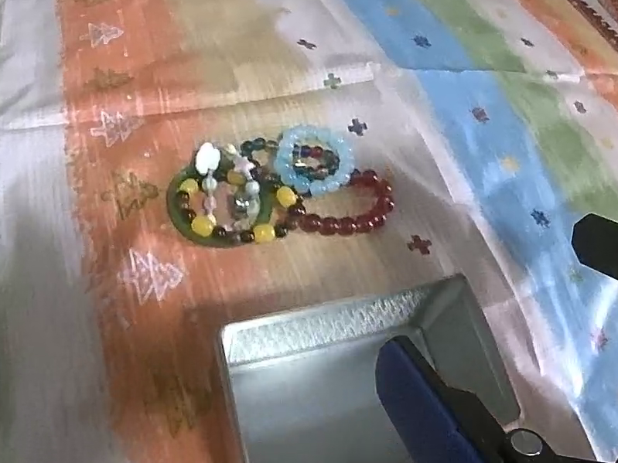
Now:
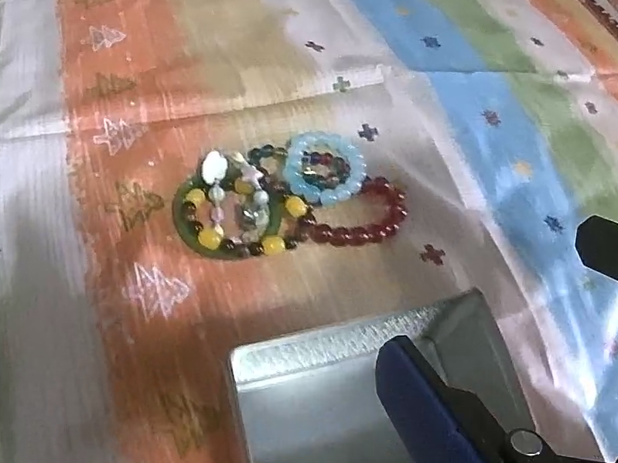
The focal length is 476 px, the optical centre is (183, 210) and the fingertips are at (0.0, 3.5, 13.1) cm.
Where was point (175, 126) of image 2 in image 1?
[169, 119]
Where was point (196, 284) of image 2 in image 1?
[189, 269]
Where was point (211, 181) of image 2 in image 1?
[205, 172]
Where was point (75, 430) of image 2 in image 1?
[71, 411]
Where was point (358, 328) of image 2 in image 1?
[345, 310]
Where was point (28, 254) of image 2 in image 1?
[26, 241]
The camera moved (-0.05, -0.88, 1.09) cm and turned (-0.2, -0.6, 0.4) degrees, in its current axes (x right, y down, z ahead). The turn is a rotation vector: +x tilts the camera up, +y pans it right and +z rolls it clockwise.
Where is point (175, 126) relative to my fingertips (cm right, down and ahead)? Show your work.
In image 1: (169, 119)
Lens distortion: small
Without the rotation = (169, 119) rotated by (0.2, 0.6, -0.4) degrees = (173, 117)
Shift in y = 117 - 126 = -9 px, too small to triangulate
Depth ≈ 36.6 cm
Right of the camera ≈ -0.7 cm
Down from the camera ≈ -6.6 cm
From the fingertips = (right, down, depth) - fingertips = (-0.7, -6.6, 36.6) - (0.0, 3.5, 13.1) = (-0.7, -10.1, 23.5) cm
Between the fingers? no
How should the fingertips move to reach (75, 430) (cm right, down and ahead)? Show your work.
In image 1: (71, 411)
Lens distortion: too large to triangulate
Depth ≈ 23.4 cm
Right of the camera ≈ -5.9 cm
Down from the camera ≈ 12.0 cm
From the fingertips = (right, down, depth) - fingertips = (-5.9, 12.0, 23.4) - (0.0, 3.5, 13.1) = (-5.9, 8.5, 10.3) cm
Between the fingers? no
